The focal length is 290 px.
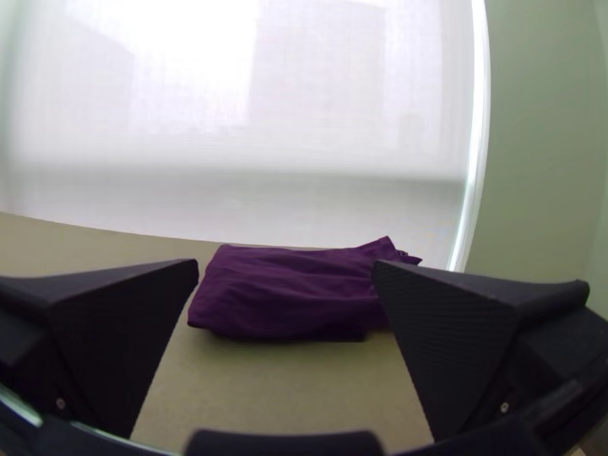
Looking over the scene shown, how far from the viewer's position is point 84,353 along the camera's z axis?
0.151ft

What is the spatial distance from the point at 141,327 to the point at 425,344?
3.17 inches

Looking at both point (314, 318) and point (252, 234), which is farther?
point (252, 234)

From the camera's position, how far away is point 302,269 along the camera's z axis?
0.377 m

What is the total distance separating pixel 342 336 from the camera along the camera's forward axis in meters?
0.308

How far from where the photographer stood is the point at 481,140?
0.640 metres

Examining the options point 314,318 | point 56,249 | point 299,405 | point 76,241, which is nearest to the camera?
point 299,405

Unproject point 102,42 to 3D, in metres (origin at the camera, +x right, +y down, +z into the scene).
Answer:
(-0.481, -0.430, 0.460)

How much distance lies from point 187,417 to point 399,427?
0.562ft

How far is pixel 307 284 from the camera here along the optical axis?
1.114 ft

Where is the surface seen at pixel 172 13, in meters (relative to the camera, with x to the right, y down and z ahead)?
(-0.293, -0.475, 0.470)

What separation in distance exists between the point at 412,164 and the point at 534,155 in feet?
1.433

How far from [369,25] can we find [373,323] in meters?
0.618

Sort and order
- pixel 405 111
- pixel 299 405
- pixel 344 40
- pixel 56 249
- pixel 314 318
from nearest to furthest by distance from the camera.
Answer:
pixel 299 405 < pixel 314 318 < pixel 56 249 < pixel 344 40 < pixel 405 111

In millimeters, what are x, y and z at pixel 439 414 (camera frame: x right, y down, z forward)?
(40, 56, 65)

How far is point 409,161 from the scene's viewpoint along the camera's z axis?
65.9 cm

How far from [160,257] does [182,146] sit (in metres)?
0.260

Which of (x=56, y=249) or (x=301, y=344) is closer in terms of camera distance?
(x=301, y=344)

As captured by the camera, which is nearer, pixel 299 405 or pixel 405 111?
pixel 299 405

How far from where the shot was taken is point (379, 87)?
23.29 inches

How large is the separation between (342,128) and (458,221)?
423 millimetres

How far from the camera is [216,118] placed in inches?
22.36

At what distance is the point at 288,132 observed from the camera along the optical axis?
59.8 cm
